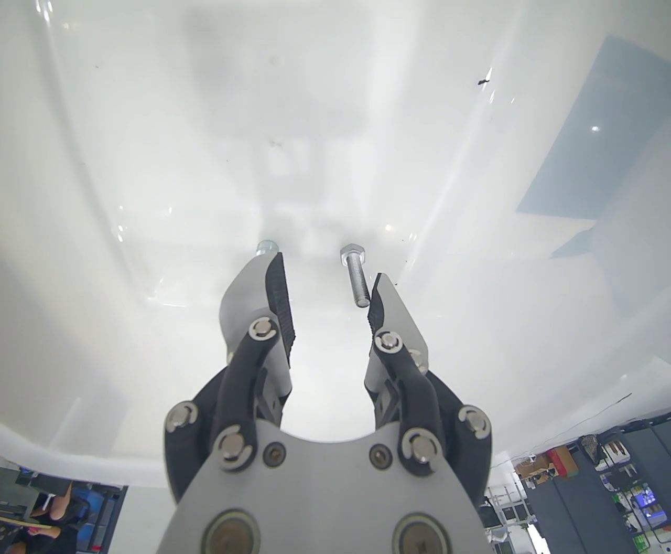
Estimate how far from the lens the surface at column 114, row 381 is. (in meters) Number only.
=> 0.231
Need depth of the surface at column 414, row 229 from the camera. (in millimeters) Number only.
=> 140
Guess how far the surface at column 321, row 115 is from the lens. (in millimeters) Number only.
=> 102
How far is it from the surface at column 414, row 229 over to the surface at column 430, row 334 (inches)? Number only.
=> 4.5
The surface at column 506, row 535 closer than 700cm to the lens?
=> yes
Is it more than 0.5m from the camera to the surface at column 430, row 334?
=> no
